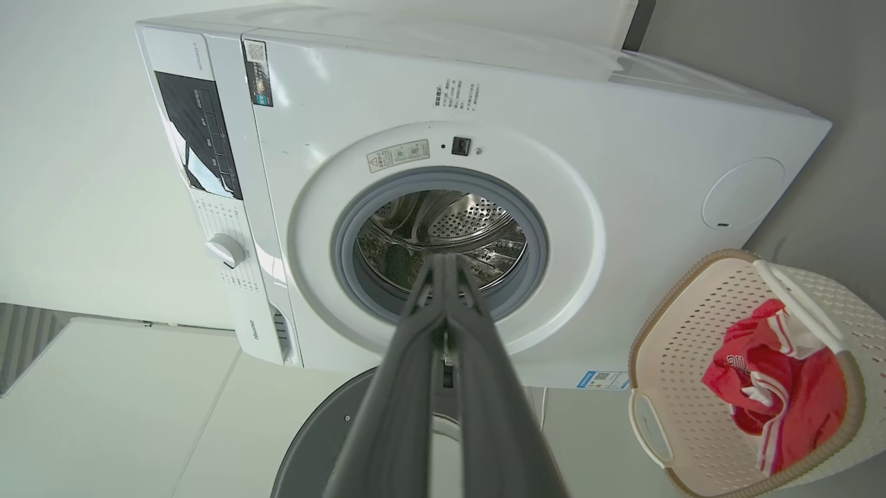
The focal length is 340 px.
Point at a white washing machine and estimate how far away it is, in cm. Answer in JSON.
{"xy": [419, 137], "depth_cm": 42.0}
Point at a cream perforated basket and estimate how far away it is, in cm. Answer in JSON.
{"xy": [690, 438], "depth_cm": 48.3}
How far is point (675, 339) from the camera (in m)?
0.544
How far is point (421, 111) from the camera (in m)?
0.383
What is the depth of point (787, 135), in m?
0.407
